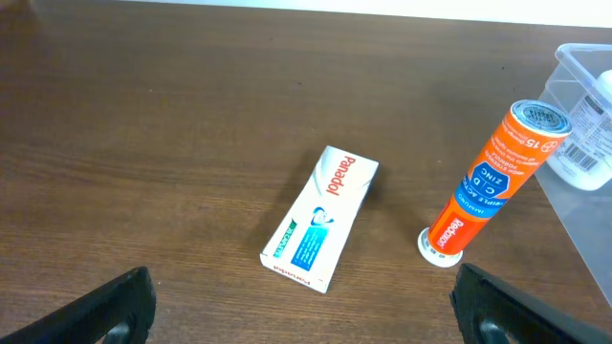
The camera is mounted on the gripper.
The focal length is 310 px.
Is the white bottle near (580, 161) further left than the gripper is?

No.

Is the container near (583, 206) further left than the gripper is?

No.

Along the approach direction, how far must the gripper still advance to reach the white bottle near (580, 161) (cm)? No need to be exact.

16 centimetres.

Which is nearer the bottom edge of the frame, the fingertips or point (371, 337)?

Point (371, 337) is nearer the bottom of the frame than the fingertips.

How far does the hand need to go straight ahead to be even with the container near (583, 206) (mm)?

Approx. 142 millimetres.

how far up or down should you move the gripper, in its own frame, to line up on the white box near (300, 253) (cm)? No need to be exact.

The gripper should go 7 centimetres down.

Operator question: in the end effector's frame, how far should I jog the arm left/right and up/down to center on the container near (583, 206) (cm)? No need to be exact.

Move 23 centimetres right and 6 centimetres down.

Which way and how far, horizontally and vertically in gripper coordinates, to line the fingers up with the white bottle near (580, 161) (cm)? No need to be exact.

Go 23 centimetres right and 3 centimetres down.

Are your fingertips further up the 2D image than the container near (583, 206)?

No.

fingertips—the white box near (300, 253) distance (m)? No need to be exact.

The gap is 0.12 metres.

